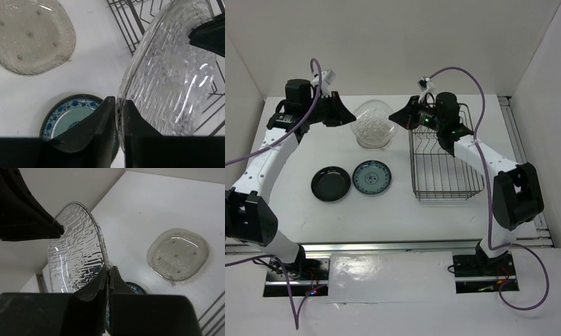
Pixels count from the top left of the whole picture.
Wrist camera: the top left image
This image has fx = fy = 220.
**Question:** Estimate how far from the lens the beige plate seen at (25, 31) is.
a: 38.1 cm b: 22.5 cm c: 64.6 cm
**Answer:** a

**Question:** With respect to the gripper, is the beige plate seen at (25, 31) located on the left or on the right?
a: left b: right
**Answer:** a

